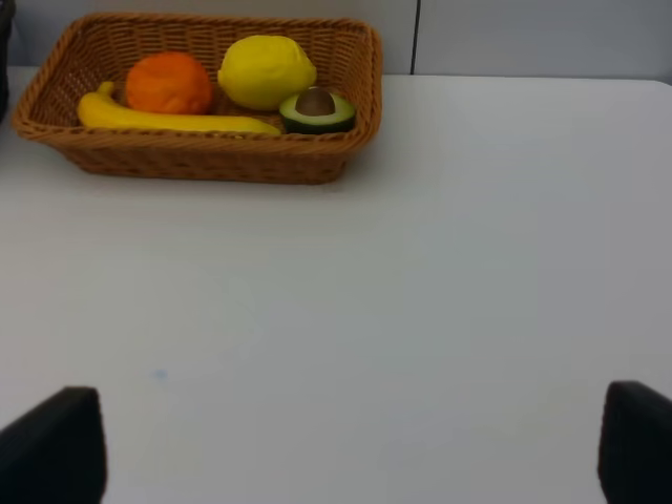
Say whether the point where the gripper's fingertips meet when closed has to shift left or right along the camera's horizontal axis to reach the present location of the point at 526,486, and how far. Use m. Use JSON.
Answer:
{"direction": "right", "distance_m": 0.106}

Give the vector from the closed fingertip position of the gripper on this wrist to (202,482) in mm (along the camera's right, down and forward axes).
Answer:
(-81, 101, 251)

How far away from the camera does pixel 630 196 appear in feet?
1.770

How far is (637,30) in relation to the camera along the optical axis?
632mm

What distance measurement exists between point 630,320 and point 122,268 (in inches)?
14.71

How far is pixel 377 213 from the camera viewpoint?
526 millimetres

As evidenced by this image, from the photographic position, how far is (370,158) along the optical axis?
1.896 ft

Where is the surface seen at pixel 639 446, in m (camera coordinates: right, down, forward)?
(0.051, 0.032, 0.107)

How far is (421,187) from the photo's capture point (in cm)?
54.9

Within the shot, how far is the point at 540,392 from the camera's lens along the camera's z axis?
1.347 ft

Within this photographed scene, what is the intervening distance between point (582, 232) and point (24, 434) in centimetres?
48.3

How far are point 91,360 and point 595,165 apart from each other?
0.446 metres

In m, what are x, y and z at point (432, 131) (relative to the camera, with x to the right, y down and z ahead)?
(0.094, -0.119, 0.606)

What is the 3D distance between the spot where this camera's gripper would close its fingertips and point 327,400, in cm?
29.3

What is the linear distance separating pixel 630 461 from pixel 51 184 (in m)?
0.540

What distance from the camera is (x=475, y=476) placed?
14.68 inches

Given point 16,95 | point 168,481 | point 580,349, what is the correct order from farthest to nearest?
point 16,95 → point 580,349 → point 168,481

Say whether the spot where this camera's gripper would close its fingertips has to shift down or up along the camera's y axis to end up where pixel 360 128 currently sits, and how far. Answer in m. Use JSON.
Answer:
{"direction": "up", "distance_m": 0.131}

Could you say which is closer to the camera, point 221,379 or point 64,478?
point 64,478

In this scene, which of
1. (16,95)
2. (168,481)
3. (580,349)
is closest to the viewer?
(168,481)

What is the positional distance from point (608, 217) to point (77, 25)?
51.3 cm

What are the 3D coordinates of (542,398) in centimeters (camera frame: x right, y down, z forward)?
(13.3, 9.1, 40.7)

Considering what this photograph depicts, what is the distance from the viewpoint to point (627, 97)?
2.112ft

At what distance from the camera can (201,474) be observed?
0.374m

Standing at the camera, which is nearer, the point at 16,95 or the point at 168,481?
the point at 168,481

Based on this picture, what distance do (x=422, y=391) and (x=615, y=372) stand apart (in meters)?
0.129

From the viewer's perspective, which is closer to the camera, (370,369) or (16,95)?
(370,369)
